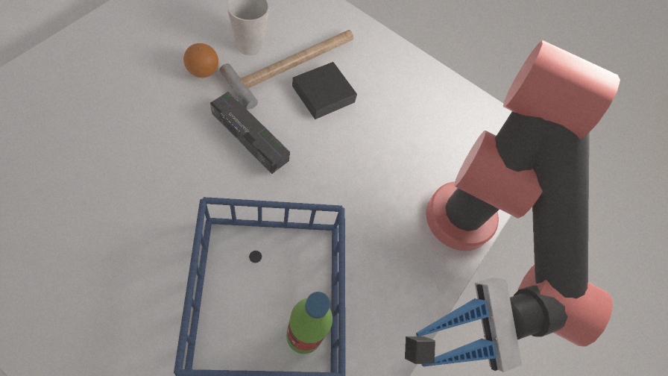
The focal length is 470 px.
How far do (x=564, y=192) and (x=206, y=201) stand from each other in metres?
0.552

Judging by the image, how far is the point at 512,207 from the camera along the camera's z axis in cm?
72.4

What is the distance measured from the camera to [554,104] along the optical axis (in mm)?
628

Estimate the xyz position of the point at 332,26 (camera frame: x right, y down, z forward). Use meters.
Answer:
(-0.004, -0.384, 1.108)

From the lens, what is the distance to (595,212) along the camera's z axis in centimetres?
178.8

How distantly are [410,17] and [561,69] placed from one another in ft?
5.381

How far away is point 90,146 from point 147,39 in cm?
28.4

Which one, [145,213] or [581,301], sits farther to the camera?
[145,213]

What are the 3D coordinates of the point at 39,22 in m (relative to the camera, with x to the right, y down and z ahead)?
(-0.664, -0.373, 1.051)

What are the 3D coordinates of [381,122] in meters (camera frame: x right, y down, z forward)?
(0.102, -0.140, 1.000)

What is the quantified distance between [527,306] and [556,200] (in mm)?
175

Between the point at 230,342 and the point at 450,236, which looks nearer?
the point at 230,342

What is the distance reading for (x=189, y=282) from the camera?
698 mm

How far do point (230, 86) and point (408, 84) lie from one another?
394 millimetres

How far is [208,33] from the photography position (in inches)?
41.29

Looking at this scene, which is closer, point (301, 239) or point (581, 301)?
point (581, 301)

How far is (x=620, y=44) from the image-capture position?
7.354 feet

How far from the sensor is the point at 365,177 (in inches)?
36.78

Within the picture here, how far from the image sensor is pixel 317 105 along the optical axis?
960 millimetres

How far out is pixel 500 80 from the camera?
6.670ft

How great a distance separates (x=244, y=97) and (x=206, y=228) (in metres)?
0.290
